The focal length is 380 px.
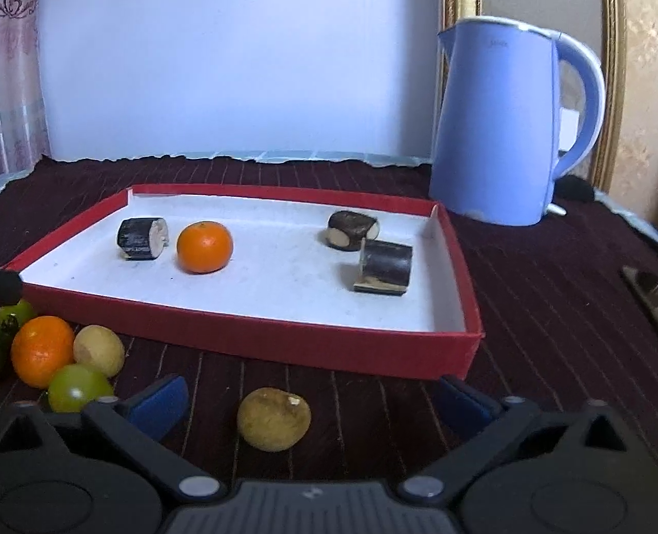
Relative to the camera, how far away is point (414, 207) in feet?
1.093

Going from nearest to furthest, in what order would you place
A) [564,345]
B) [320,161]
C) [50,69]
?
1. [564,345]
2. [320,161]
3. [50,69]

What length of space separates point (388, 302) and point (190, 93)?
881mm

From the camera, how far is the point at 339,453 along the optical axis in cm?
14.7

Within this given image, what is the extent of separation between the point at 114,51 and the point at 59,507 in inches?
46.32

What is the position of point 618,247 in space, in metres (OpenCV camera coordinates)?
(0.342, -0.027, 0.355)

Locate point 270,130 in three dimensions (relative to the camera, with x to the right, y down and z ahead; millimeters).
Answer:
(-143, -337, 894)

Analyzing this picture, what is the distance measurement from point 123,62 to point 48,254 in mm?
890

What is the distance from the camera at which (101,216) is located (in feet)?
1.058

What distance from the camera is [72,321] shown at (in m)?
0.207

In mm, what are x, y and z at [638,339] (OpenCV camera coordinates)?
(234, 50, 213)

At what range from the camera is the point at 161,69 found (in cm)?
85.2

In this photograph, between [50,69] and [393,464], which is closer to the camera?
[393,464]

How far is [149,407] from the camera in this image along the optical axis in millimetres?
95

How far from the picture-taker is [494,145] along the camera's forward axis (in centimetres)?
36.9

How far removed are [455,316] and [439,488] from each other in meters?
0.174

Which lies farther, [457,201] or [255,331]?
[457,201]

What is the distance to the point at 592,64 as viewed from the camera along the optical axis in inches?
11.87

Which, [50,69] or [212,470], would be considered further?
[50,69]

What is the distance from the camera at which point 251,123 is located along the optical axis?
89.2 centimetres

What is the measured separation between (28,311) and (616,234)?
1.983ft

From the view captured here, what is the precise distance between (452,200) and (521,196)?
8.1cm

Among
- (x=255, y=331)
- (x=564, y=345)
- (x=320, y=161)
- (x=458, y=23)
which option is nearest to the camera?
(x=255, y=331)
